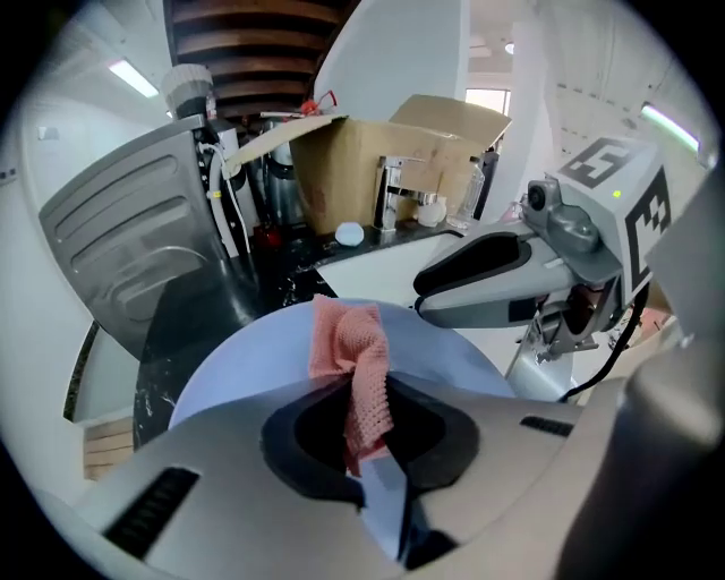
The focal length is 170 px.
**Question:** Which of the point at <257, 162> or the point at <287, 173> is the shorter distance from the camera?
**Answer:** the point at <287, 173>

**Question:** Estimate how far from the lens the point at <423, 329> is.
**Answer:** 6.2 inches

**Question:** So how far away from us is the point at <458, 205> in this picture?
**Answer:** 20.0 inches

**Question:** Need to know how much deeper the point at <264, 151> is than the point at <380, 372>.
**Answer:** 5.0 inches

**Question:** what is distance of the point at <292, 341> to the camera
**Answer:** 6.0 inches

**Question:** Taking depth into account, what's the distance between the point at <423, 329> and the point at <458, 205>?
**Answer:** 21.5 inches

